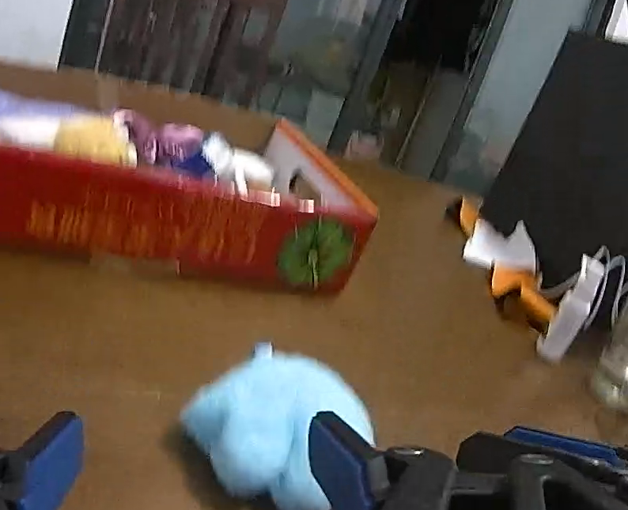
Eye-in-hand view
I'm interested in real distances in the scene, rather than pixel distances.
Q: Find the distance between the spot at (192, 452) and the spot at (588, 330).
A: 0.538 meters
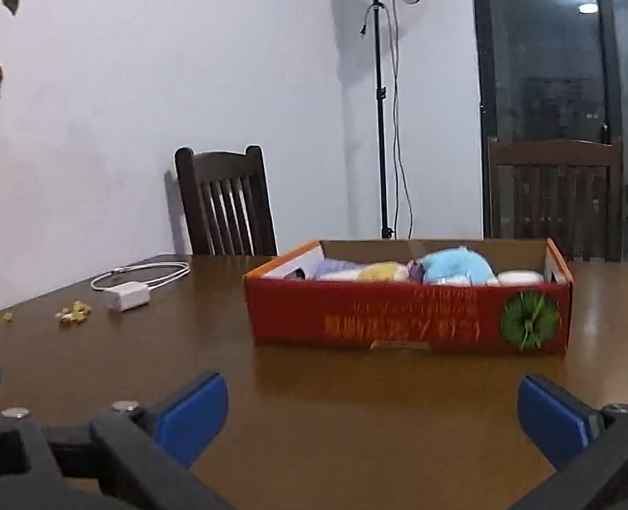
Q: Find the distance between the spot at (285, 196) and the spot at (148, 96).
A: 0.738 meters
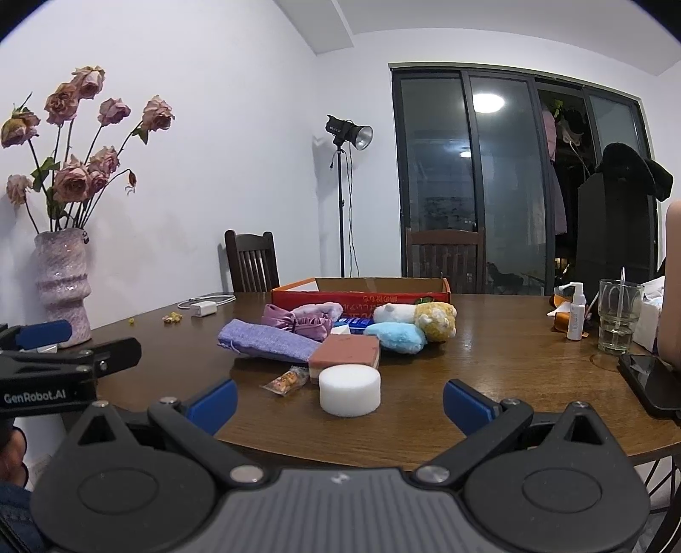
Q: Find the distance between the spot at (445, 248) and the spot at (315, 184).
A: 1.163 meters
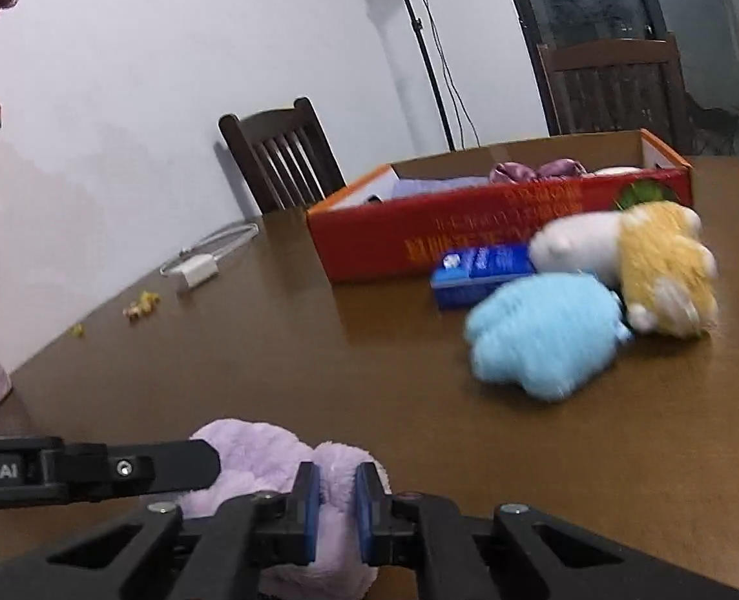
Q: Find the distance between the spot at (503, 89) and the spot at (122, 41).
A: 1.518 meters
